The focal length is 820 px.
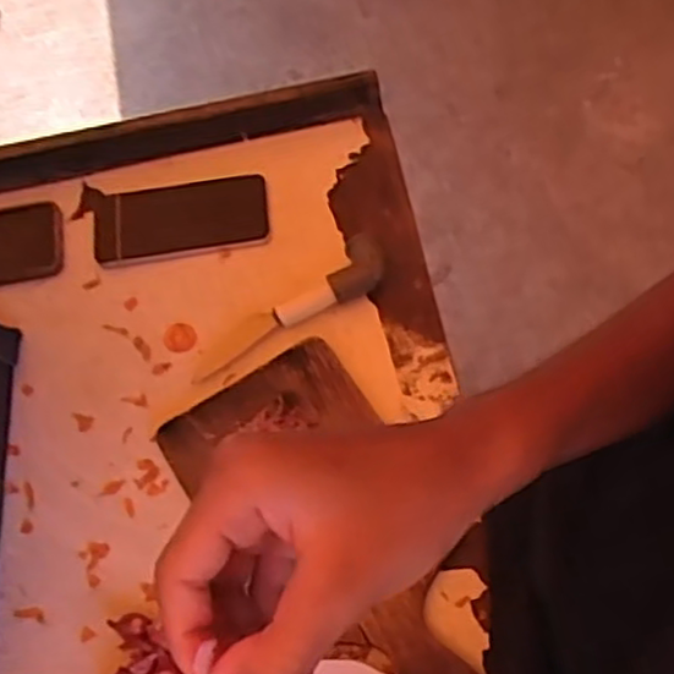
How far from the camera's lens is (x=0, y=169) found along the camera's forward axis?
33.92 inches

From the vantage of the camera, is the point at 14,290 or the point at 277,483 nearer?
the point at 277,483

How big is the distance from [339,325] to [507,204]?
99.8 cm

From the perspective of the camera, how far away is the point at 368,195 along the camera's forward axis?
2.642 feet

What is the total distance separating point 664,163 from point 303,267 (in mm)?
1196

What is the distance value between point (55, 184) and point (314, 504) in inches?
27.20

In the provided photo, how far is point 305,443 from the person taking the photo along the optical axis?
0.271m

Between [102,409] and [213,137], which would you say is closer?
[102,409]

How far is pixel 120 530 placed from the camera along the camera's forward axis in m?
0.698

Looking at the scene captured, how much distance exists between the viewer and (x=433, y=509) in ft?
0.862

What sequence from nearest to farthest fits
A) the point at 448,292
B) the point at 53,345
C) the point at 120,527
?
the point at 120,527
the point at 53,345
the point at 448,292

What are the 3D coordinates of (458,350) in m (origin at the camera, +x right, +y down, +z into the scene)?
(0.226, 0.026, 1.522)

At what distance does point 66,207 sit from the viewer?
0.869 m

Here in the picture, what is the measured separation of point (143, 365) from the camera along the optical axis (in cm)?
76.5

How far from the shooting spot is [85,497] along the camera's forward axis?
2.355 feet

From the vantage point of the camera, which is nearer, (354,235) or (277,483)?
(277,483)

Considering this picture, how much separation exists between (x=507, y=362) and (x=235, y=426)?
887mm

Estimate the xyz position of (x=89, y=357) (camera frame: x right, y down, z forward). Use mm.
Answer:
(-219, 22, 781)

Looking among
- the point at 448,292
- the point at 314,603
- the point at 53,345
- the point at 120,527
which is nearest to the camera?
the point at 314,603

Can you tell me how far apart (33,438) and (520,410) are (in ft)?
1.883

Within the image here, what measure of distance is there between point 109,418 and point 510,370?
2.947 ft

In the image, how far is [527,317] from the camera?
1.538 m

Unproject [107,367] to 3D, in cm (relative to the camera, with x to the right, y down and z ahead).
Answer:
(-20.2, 3.0, 77.2)
